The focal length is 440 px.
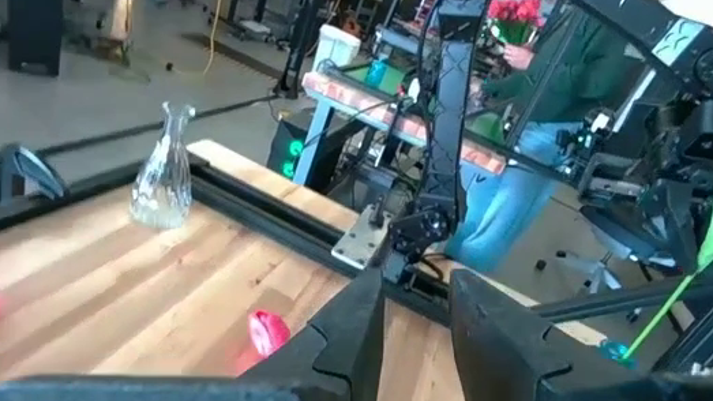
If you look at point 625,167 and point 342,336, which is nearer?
point 342,336

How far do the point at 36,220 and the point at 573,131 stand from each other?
5.295ft

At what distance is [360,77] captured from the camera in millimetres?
1821

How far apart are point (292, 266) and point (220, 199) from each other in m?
0.147

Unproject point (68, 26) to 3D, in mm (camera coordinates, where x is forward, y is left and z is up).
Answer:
(3592, 2242, 1357)

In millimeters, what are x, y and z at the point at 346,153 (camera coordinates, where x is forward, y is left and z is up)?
(2836, 57, 298)

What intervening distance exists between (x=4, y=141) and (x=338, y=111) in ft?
5.255

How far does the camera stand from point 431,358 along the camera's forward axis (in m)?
0.509

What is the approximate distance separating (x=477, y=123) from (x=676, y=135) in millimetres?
1373

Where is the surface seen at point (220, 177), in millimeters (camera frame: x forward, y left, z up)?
(667, 201, 33)

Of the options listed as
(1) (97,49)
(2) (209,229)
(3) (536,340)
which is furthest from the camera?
(1) (97,49)

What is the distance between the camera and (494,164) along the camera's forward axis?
153.5cm

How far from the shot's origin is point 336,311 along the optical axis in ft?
0.258

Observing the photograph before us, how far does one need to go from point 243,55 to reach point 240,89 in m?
1.147

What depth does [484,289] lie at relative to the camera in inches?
3.51

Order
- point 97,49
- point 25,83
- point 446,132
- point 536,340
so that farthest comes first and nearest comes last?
point 97,49
point 25,83
point 446,132
point 536,340

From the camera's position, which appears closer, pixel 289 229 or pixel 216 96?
pixel 289 229

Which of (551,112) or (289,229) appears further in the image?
(551,112)

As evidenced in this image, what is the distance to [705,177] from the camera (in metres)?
0.371

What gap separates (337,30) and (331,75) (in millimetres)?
3359

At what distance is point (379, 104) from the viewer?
159.7cm

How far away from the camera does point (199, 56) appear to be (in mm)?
4450

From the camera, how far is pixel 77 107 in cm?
266.6
